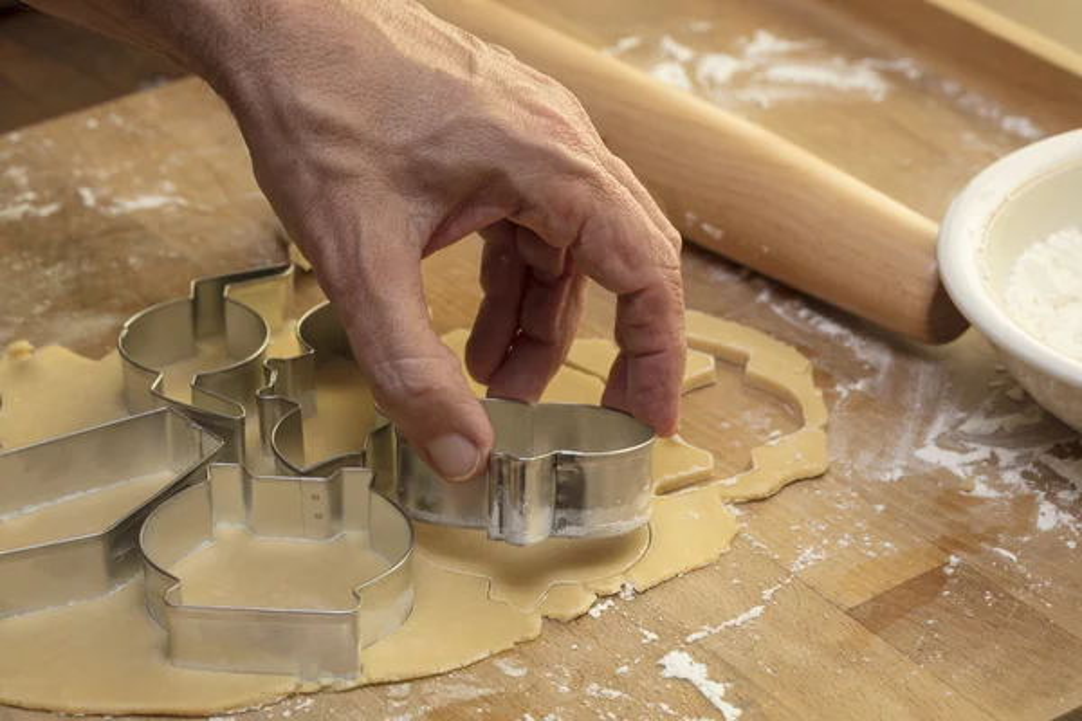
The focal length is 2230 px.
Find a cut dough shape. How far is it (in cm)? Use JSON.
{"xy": [529, 561], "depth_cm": 52.2}
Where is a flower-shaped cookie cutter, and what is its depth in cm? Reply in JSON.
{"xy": [276, 521], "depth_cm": 51.7}
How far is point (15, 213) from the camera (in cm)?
65.2
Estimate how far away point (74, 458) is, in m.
0.528
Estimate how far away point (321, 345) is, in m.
0.585
